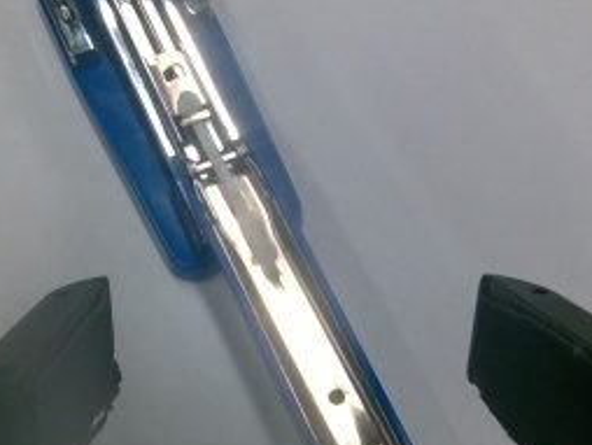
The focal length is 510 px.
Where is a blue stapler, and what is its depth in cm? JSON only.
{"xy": [154, 75], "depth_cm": 15.6}
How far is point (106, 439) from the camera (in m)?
0.159
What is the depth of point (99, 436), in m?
0.158
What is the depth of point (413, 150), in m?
0.186
